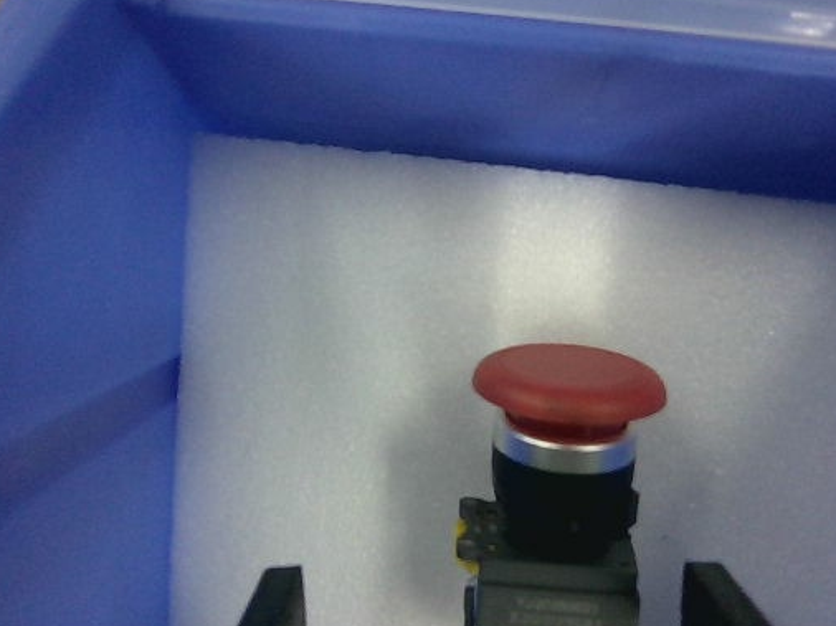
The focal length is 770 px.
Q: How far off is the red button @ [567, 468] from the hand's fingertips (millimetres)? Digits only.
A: 35
